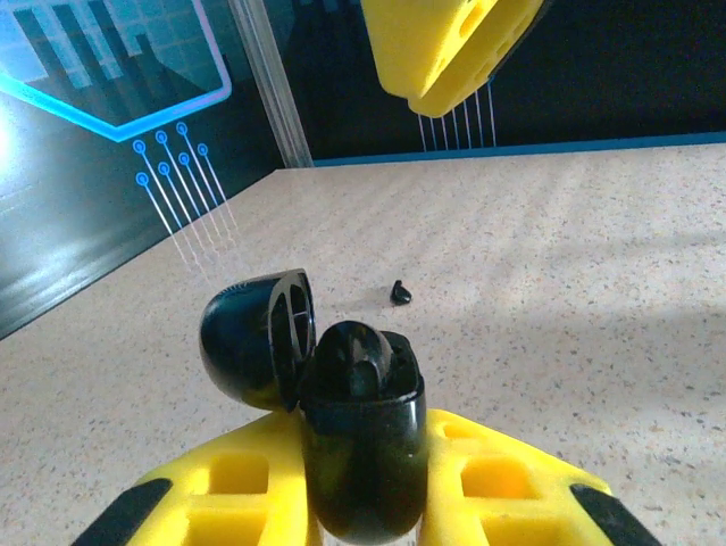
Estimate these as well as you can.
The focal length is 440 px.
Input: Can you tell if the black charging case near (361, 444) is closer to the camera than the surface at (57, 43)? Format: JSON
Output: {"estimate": true}
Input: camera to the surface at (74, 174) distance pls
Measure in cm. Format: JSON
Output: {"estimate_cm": 53.0}
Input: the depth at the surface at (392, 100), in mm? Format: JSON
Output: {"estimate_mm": 672}
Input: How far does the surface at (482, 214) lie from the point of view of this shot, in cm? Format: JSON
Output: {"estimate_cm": 44.5}
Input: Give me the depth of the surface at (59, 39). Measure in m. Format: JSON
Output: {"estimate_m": 0.508}
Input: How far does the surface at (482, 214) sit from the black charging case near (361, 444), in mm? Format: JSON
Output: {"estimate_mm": 411}
